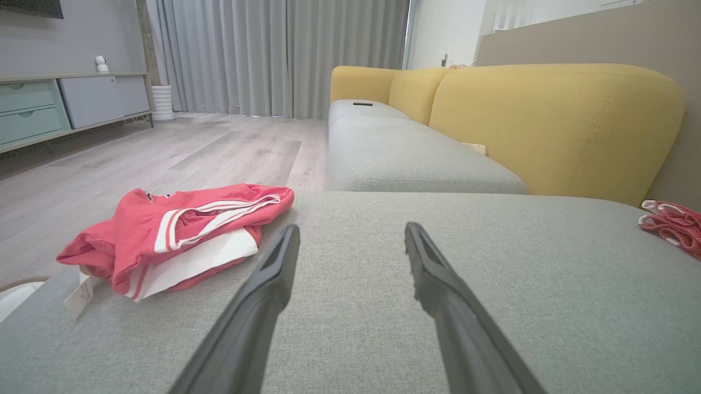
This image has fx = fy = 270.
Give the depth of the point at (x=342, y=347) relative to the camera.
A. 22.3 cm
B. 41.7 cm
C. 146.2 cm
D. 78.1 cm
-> A. 22.3 cm
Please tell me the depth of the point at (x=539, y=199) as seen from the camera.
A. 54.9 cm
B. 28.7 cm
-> A. 54.9 cm
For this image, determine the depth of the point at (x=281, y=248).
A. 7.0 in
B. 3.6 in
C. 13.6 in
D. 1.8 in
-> B. 3.6 in
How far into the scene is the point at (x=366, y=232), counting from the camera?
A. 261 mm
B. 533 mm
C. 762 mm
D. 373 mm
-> D. 373 mm
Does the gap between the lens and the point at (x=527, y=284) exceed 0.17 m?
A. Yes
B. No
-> A. Yes
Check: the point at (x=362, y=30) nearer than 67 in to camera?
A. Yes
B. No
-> B. No
